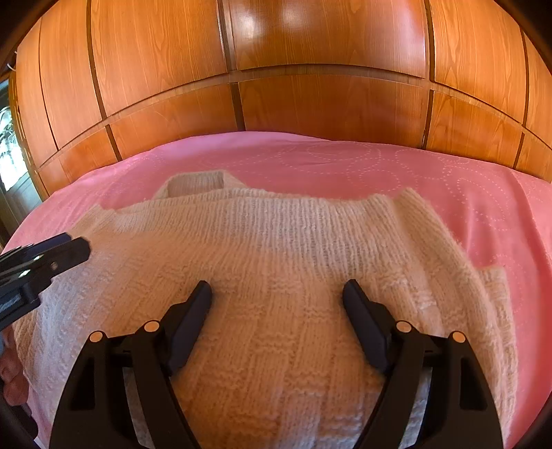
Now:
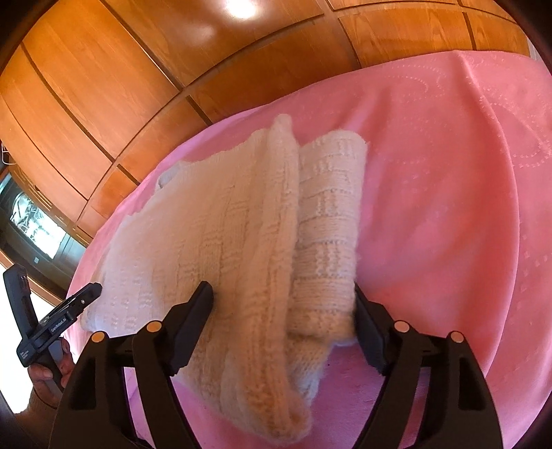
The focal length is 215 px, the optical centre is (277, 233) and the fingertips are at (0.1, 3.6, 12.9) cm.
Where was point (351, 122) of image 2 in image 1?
[466, 238]
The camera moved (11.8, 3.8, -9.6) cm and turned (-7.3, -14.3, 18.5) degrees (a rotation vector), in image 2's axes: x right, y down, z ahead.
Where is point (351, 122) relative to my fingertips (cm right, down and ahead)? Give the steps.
Match in image 1: (466, 238)
Lens distortion: too large to triangulate
Depth by eye ~ 19.3 cm
Right of the camera ~ 7.7 cm
Down from the camera ~ -11.5 cm
Offset = (right, down, depth) - fingertips = (7.7, -11.5, 19.3) - (0.1, 3.6, 12.9) = (7.6, -15.1, 6.4) cm
Between the fingers? no
